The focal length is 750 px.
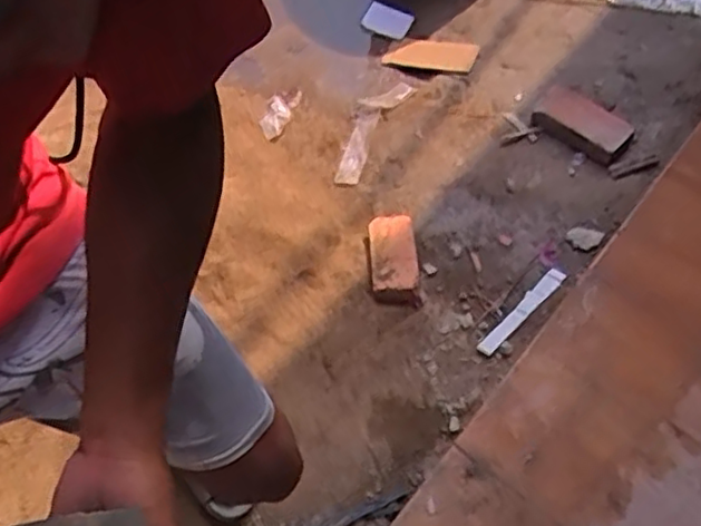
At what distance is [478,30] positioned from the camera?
5.174ft

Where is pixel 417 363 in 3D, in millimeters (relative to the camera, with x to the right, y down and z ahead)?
(106, 159, 1177)

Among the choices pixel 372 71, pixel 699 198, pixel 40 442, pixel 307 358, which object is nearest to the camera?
pixel 40 442

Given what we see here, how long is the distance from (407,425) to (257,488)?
1.602 ft

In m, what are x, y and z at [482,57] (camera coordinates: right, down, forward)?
(0.272, -0.426, 1.545)

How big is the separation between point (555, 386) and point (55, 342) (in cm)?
76.6

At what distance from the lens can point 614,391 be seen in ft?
3.57

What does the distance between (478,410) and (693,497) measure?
31.8cm

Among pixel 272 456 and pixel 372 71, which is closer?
pixel 272 456

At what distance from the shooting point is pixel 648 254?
1195mm

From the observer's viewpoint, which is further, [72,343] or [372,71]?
[372,71]

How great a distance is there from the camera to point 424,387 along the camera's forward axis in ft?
3.79

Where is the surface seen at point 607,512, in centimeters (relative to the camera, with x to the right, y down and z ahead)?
(35.3, 34.1, 102.2)

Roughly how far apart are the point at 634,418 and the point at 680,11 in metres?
0.89

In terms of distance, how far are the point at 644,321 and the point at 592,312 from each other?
0.251ft

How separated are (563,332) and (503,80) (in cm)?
58.4

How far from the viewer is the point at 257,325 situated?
1.15 m

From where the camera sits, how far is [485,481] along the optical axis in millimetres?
1047

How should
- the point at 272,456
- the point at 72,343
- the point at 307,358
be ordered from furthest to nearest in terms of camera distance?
the point at 307,358 > the point at 272,456 > the point at 72,343

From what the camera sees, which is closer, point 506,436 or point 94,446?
point 94,446

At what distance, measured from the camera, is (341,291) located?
1224 millimetres

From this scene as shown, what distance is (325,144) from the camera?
57.86 inches

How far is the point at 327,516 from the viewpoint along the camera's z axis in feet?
3.41
